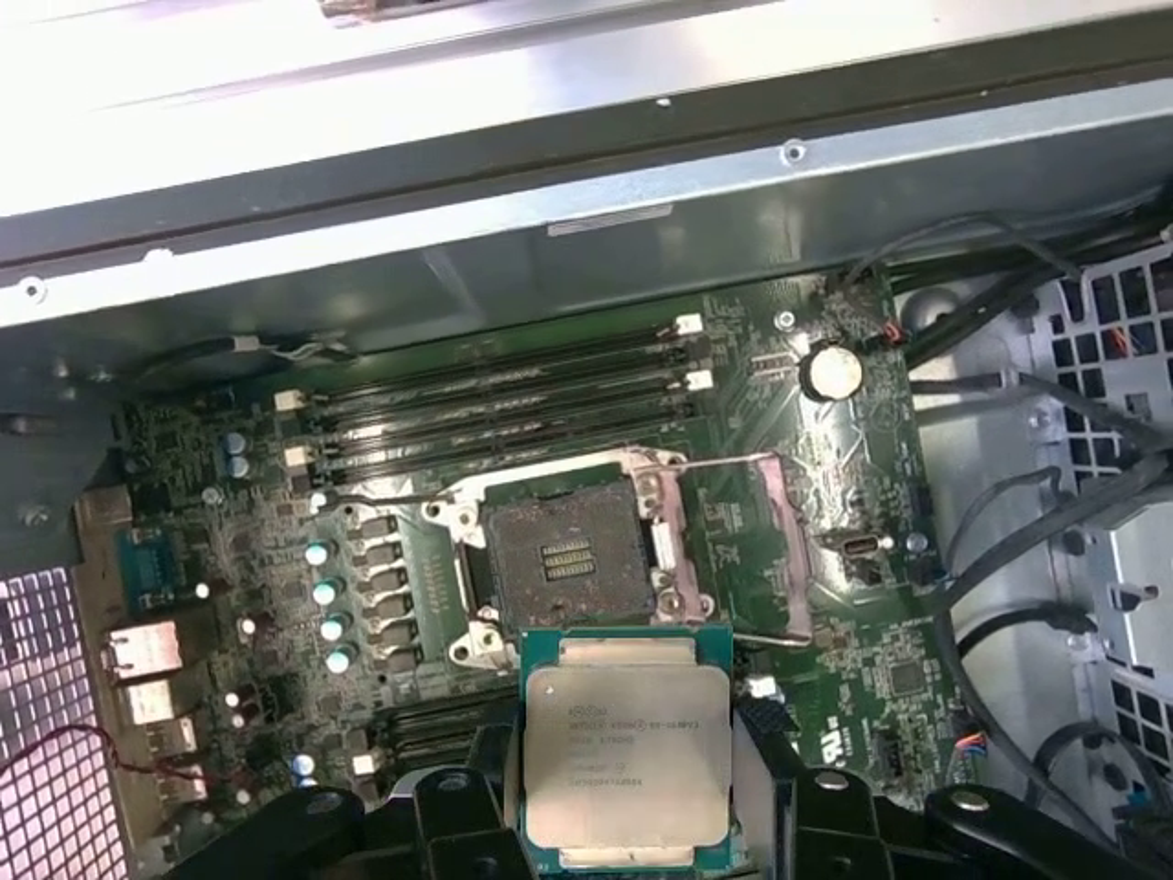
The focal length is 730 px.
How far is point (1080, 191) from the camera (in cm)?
22.4
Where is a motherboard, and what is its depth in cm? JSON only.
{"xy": [343, 539], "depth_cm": 28.0}
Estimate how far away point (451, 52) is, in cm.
29.9
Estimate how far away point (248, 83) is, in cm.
29.5
